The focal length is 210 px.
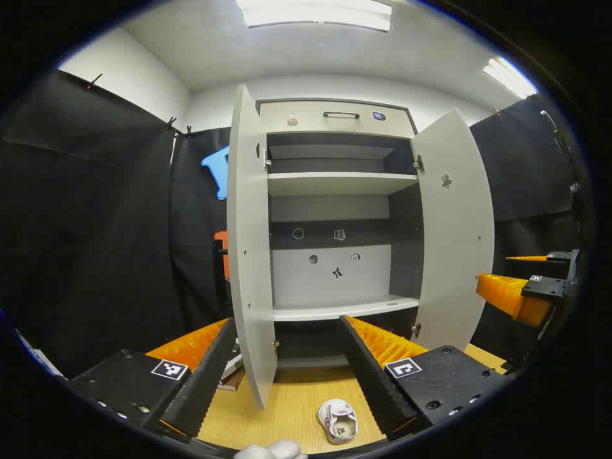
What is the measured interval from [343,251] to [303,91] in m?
1.620

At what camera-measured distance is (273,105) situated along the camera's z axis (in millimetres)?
546

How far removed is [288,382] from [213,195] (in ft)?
3.390

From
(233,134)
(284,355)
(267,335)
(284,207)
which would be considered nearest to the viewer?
(233,134)

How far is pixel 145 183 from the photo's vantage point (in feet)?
2.372

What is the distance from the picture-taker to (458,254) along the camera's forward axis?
393 millimetres

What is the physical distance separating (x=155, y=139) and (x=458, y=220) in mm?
1303

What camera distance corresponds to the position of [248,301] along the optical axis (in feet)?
0.981

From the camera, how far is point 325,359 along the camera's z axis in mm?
543

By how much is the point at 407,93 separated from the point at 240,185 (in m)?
2.280

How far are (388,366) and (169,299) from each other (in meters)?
1.085

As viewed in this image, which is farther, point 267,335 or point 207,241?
point 207,241

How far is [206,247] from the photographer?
0.943m

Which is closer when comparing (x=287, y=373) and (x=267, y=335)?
(x=267, y=335)

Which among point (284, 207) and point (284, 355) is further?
point (284, 207)

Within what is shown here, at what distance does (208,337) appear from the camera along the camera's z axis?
10.8 cm

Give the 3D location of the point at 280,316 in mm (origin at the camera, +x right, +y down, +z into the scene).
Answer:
(-66, 273, 514)

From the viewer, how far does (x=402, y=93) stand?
1467 millimetres

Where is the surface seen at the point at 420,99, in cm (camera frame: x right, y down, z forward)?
(125.8, -155.9, 148.4)

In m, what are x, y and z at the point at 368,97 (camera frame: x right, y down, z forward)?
(0.596, -1.347, 1.420)

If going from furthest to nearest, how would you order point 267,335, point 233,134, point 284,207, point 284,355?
point 284,207, point 284,355, point 267,335, point 233,134

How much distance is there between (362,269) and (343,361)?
41.6 centimetres

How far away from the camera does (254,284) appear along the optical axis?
13.58 inches
